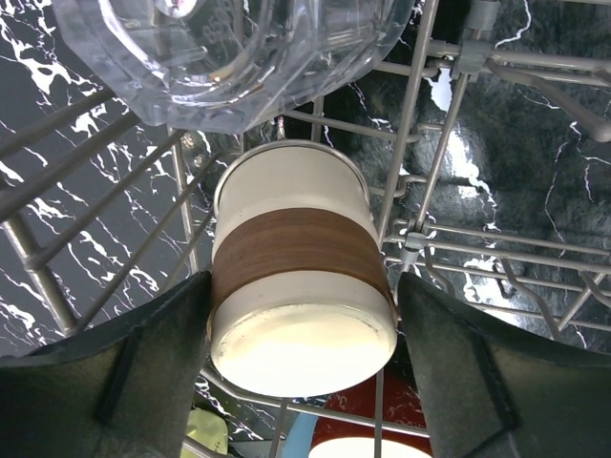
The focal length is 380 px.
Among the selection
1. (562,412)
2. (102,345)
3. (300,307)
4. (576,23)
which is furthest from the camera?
(576,23)

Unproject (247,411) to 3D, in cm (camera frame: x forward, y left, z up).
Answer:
(45.5, 7.5, -21.9)

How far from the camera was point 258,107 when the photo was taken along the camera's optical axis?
90 millimetres

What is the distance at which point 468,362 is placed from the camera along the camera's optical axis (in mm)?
86

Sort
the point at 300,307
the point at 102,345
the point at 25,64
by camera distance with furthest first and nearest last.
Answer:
the point at 25,64 > the point at 300,307 > the point at 102,345

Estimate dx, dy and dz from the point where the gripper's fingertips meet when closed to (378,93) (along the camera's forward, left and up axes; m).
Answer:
(0.060, -0.041, 0.098)

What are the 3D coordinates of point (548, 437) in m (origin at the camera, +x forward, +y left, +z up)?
(0.061, -0.040, -0.034)

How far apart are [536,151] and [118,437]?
0.23 metres

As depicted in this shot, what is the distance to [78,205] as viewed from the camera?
0.987ft

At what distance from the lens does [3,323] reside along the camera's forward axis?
1.424 feet

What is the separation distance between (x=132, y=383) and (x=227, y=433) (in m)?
0.49

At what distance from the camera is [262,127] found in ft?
0.76

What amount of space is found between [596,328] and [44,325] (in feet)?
1.77

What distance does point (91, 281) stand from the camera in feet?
1.17

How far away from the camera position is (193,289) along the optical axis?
0.13m

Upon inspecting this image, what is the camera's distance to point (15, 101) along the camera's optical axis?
253 mm

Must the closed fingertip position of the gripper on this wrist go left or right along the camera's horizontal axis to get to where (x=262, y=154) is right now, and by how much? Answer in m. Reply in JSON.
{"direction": "left", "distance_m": 0.019}

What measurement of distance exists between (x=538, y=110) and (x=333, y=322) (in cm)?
17.0

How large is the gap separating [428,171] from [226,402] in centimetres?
36.9

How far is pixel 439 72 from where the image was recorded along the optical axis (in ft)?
0.65

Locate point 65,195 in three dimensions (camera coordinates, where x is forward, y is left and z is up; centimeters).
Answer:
(29.6, 19.5, 3.0)

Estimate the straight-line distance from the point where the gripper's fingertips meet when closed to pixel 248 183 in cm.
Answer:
4.7

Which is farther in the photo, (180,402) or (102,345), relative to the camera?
(180,402)

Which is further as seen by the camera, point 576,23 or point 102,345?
point 576,23

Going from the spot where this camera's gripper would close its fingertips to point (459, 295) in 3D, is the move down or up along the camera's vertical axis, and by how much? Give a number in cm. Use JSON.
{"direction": "down", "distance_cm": 2.8}

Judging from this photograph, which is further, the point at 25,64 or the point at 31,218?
the point at 31,218

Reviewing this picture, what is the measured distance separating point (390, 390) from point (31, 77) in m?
0.36
